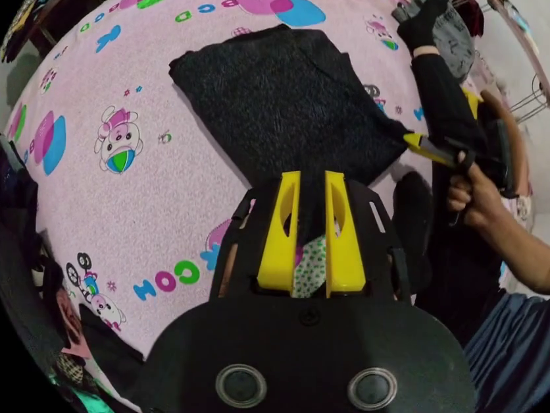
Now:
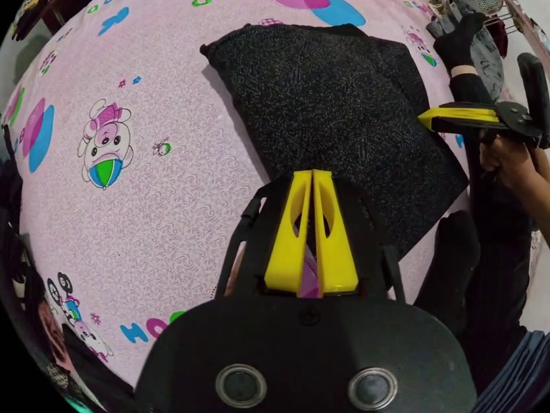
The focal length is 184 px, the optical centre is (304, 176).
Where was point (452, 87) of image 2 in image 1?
[413, 68]
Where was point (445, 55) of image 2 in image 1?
[407, 38]
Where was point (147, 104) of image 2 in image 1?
[150, 107]
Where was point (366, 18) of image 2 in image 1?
[327, 15]
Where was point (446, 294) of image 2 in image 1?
[403, 244]
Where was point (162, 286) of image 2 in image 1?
[168, 241]
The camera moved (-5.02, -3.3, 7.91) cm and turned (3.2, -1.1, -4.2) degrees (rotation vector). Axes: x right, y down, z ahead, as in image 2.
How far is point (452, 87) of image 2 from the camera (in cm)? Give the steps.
Match in image 1: (413, 68)
Lens distortion: too large to triangulate
Depth ~ 37.4 cm
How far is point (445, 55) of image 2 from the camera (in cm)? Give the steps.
Match in image 1: (407, 38)
Lens distortion: too large to triangulate
Depth ~ 39.0 cm
